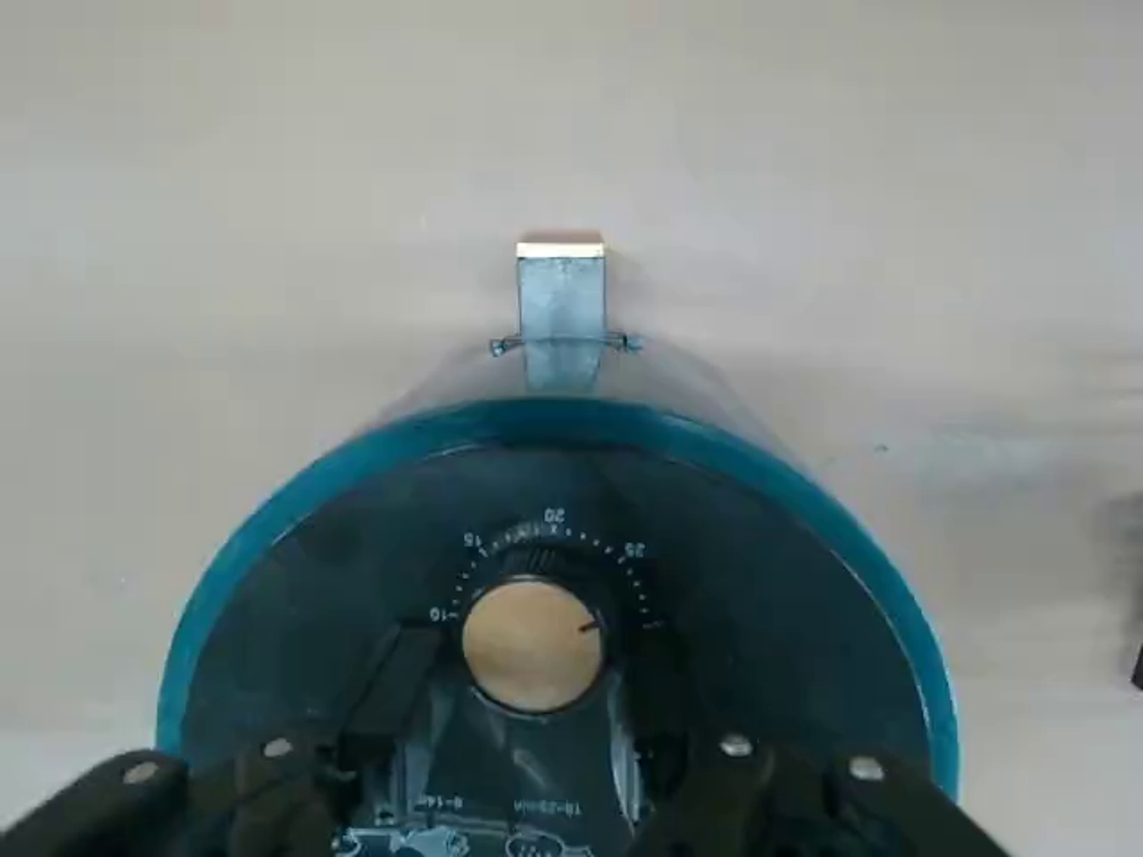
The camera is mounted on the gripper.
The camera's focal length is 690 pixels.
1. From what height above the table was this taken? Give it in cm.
The camera is at 42.0 cm.
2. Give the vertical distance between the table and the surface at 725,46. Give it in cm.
It's 0.0 cm up.
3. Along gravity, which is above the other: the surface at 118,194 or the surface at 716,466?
It's the surface at 716,466.
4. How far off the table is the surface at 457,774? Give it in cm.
It's 26.5 cm up.
